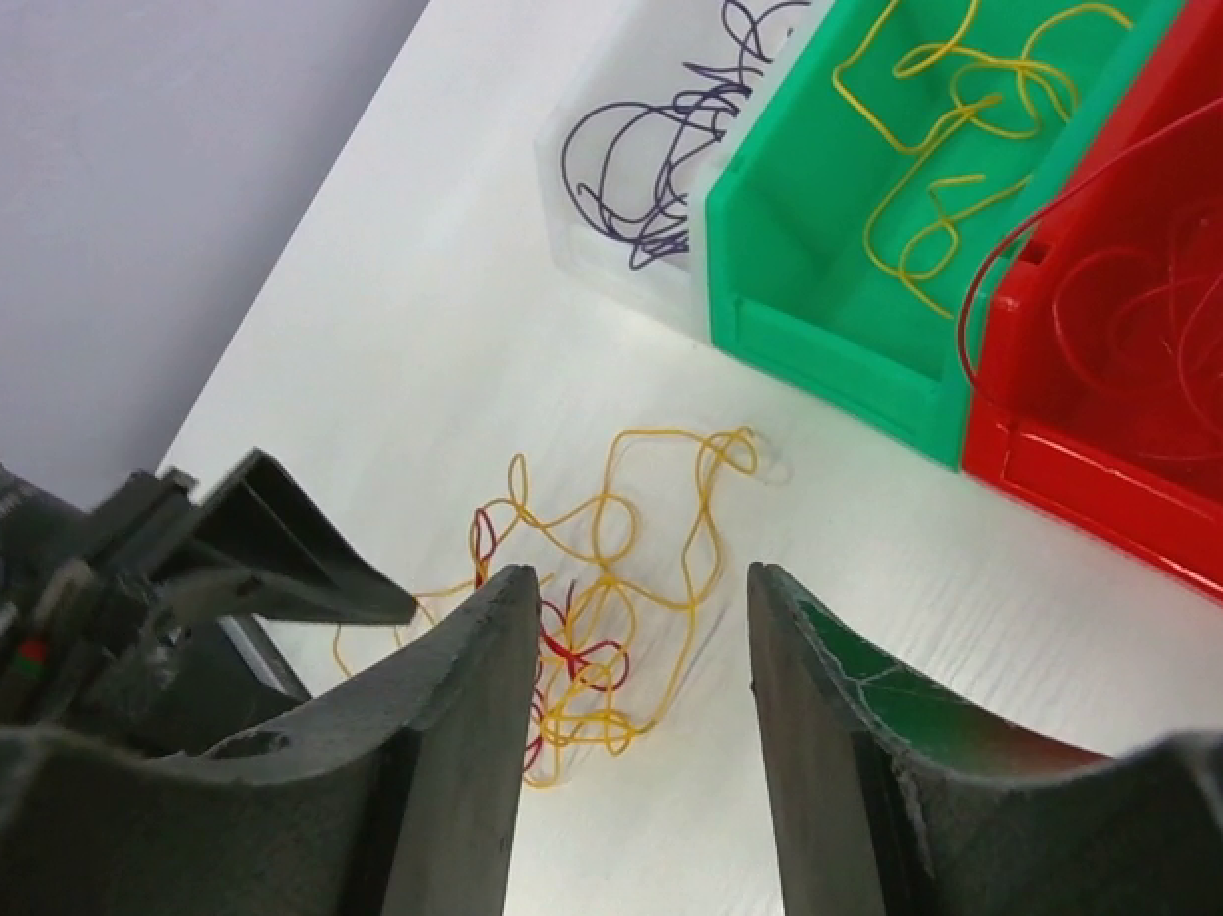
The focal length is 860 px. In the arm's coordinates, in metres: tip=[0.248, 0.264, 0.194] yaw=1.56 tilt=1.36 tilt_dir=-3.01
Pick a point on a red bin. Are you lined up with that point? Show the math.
Red bin: at (1202, 540)
Where the gripper would land if it went straight down: (950, 720)
Error right in the picture ≈ 0.084 m
Error up in the picture ≈ 0.033 m
Picture right, in the arm's axes = (cos(yaw), sin(yaw)) = (cos(1.56), sin(1.56)) = (0.011, 1.000)
Picture up, in the arm's axes = (-sin(yaw), cos(yaw)) = (-1.000, 0.011)
Move = error right × picture right + error up × picture up = 0.084 × (0.011, 1.000) + 0.033 × (-1.000, 0.011) = (-0.032, 0.084) m
Goal = tip + move = (0.248, 0.264) + (-0.032, 0.084) = (0.216, 0.348) m
Distance to move = √((-0.032)² + 0.084²) = 0.090 m
Lined up (within 0.02 m)? 0.090 ≥ 0.02, so no
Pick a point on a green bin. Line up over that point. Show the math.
Green bin: at (805, 339)
Where the gripper would land if it went straight down: (950, 720)
Error right in the picture ≈ -0.019 m
Error up in the picture ≈ 0.132 m
Picture right, in the arm's axes = (cos(yaw), sin(yaw)) = (cos(1.56), sin(1.56)) = (0.011, 1.000)
Picture up, in the arm's axes = (-sin(yaw), cos(yaw)) = (-1.000, 0.011)
Move = error right × picture right + error up × picture up = -0.019 × (0.011, 1.000) + 0.132 × (-1.000, 0.011) = (-0.132, -0.018) m
Goal = tip + move = (0.248, 0.264) + (-0.132, -0.018) = (0.116, 0.246) m
Distance to move = √((-0.132)² + (-0.018)²) = 0.133 m
Lined up before the move (within 0.02 m)? 0.133 ≥ 0.02, so no
